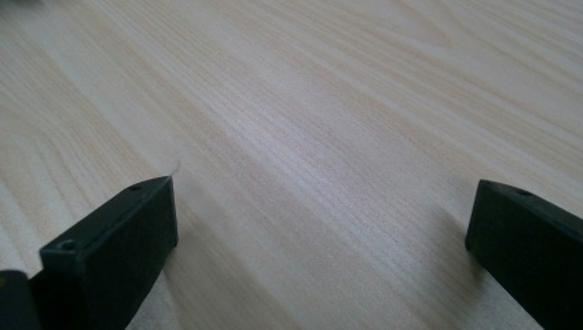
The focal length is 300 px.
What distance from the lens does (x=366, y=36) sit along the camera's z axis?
5.51 inches

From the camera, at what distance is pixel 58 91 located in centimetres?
12.5

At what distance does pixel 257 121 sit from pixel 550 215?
3.62 inches

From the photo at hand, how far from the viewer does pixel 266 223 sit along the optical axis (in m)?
0.100

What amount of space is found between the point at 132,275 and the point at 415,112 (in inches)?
4.38

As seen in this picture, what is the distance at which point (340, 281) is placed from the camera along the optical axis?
92mm

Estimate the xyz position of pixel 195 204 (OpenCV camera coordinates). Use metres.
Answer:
(-0.033, 0.014, 0.103)

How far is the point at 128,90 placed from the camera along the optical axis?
4.93 inches

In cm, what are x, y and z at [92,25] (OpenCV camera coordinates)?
(-9.6, -6.8, 14.4)

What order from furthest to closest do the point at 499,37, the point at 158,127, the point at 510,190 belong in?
the point at 499,37, the point at 158,127, the point at 510,190

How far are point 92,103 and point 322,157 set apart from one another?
0.316 feet

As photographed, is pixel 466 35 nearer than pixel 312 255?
No

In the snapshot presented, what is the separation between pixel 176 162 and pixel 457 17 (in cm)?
14.8

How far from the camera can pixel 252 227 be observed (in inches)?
3.91

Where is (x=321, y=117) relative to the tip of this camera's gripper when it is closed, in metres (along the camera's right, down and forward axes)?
(0.003, -0.025, 0.007)

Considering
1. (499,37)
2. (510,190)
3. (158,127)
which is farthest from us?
(499,37)

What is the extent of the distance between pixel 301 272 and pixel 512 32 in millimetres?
149

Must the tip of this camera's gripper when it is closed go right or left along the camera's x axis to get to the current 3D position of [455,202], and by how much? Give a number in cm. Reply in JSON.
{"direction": "right", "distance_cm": 4.8}

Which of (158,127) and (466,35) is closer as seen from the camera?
(158,127)

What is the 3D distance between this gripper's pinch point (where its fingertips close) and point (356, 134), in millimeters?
25

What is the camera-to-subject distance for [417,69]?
13.1cm

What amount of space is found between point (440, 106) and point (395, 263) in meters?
0.068

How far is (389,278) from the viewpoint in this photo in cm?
9.2

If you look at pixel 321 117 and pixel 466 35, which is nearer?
pixel 321 117

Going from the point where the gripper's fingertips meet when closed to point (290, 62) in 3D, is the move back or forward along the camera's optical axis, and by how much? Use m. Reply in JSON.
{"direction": "forward", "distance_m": 0.020}

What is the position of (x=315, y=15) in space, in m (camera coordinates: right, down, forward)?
(0.012, -0.073, 0.146)

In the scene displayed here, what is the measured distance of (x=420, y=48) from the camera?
0.136m
